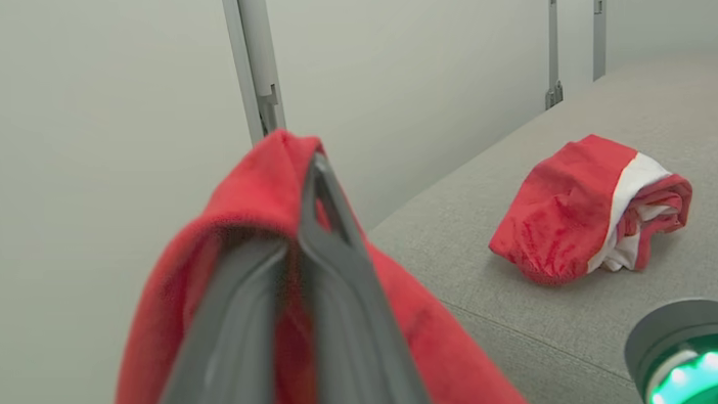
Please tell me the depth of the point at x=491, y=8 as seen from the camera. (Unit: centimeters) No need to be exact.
approximately 123 cm
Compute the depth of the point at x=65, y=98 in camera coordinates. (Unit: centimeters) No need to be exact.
approximately 54 cm
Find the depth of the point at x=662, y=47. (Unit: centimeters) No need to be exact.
approximately 137 cm
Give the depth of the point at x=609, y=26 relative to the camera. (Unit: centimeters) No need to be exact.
approximately 145 cm
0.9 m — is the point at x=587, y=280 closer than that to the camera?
yep
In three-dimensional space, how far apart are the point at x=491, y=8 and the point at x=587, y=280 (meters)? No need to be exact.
approximately 0.94 m
